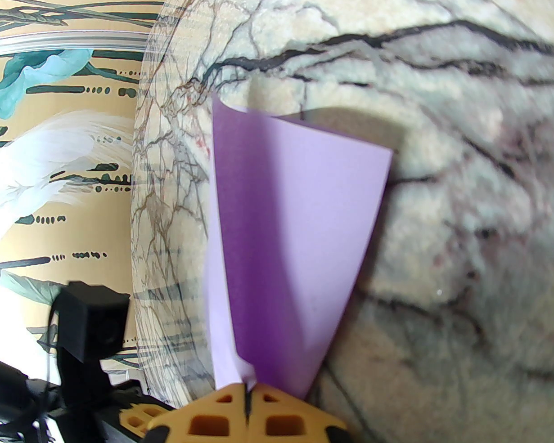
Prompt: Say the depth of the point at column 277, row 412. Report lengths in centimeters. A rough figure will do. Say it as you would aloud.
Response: Seven centimetres

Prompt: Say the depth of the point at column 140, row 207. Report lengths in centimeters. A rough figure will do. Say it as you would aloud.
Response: Forty centimetres

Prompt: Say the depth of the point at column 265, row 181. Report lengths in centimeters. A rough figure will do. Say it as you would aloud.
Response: Ten centimetres

